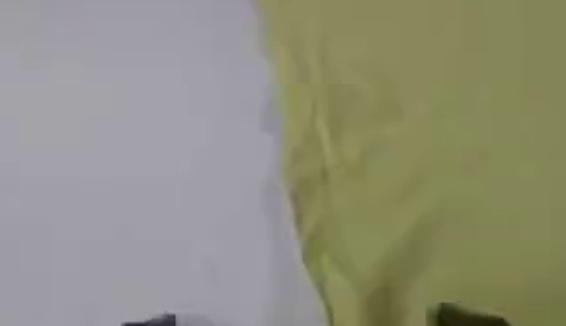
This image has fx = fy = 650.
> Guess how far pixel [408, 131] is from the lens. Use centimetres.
32.9 centimetres
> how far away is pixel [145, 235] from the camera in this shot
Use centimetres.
27.5 centimetres
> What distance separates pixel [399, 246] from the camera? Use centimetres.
25.4 centimetres
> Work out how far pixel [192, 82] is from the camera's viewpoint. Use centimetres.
38.6 centimetres
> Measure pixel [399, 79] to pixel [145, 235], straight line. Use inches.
7.0 inches
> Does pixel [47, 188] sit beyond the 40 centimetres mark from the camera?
no
